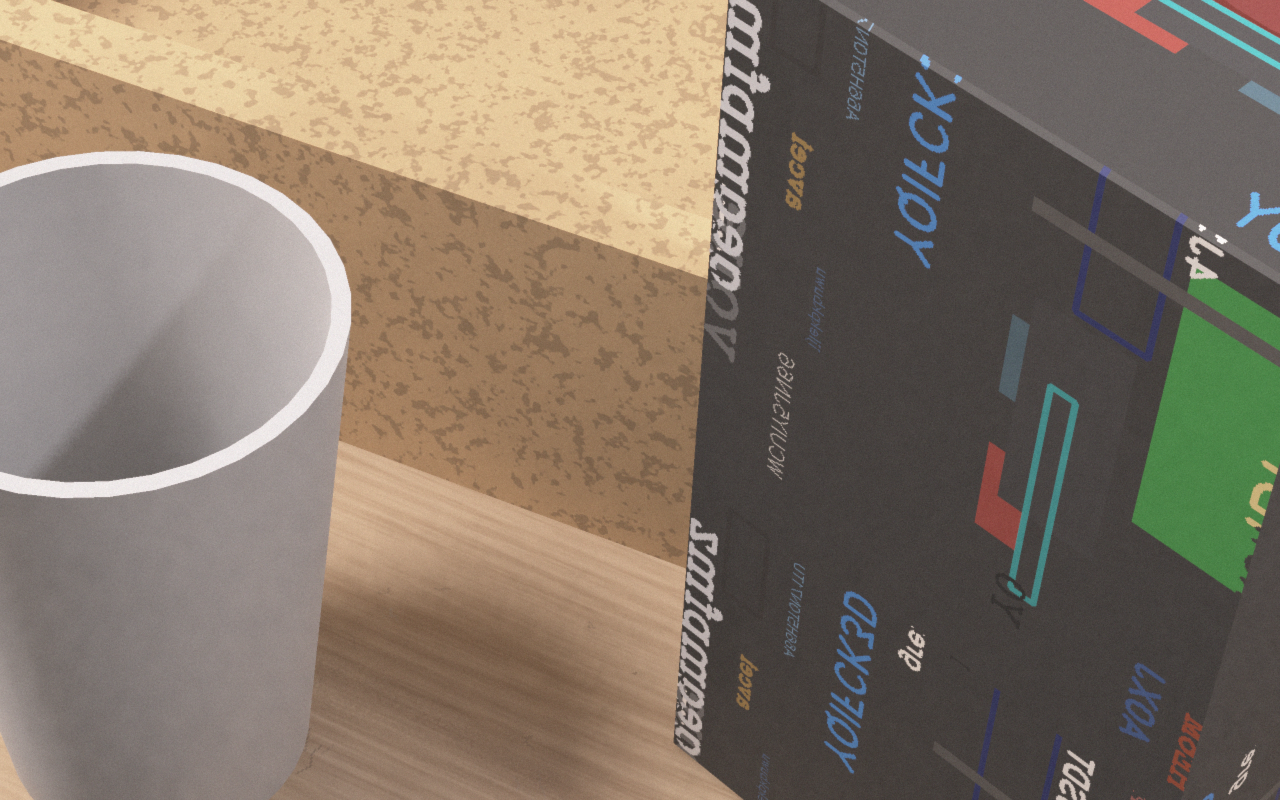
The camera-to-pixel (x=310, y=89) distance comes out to 507 millimetres.
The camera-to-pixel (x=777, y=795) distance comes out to 484 millimetres.
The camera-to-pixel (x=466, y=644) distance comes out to 516 millimetres.
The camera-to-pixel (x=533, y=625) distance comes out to 520 millimetres.
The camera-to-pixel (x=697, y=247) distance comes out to 482 millimetres.
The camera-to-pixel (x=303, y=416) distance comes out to 416 millimetres.
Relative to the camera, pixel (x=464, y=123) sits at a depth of 613 millimetres.
